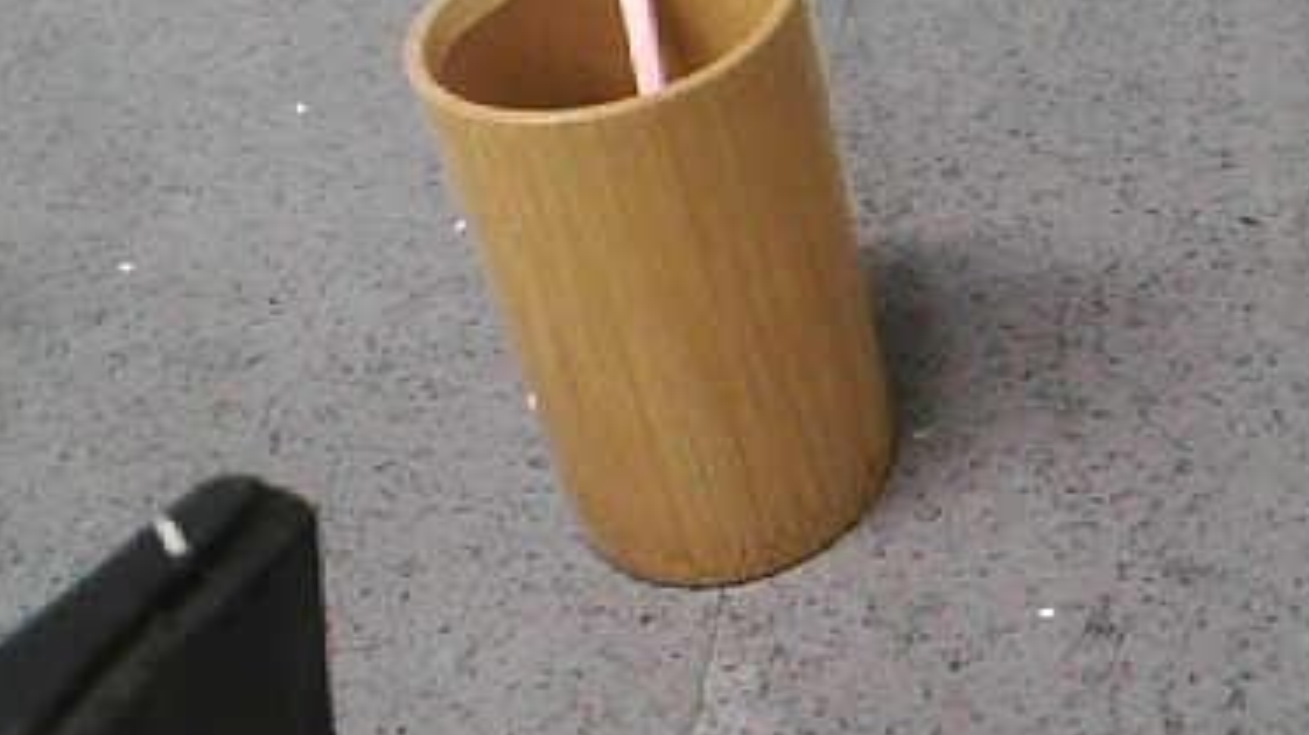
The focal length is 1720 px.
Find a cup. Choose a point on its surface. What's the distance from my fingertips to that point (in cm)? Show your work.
Where the fingertips would meet: pixel (834, 590), depth ≈ 11.7 cm
Cup: pixel (666, 236), depth ≈ 33.0 cm
Forward = object depth − fingertip depth = 33.0 − 11.7 = 21.3 cm
Right of the fingertips ≈ -2.7 cm
Down from the fingertips ≈ -0.9 cm
Distance = √(forward² + right² + down²) = √(21.3² + (-2.7)² + (-0.9)²) = 21.5 cm
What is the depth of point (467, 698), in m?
0.376
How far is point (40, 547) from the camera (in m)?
0.444
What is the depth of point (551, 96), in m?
0.387
